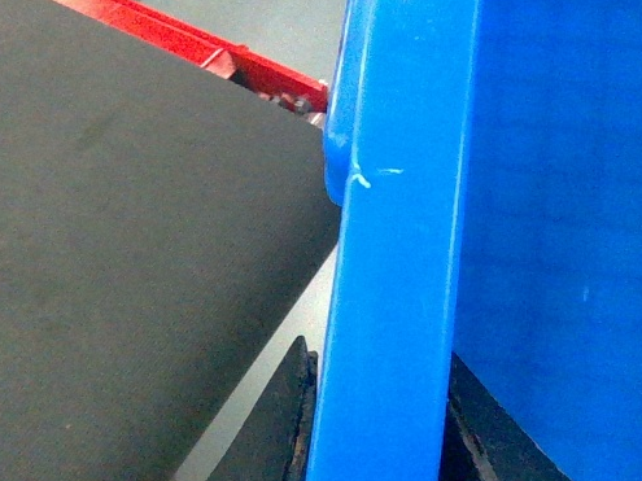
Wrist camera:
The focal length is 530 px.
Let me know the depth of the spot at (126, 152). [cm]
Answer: 41.3 centimetres.
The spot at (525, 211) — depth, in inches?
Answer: 9.0 inches.
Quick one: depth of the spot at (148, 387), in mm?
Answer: 319 millimetres.
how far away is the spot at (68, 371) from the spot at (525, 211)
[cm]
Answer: 27.9 centimetres.
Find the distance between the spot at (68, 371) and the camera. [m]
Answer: 0.323 metres.
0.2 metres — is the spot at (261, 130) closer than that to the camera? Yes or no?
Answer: No.
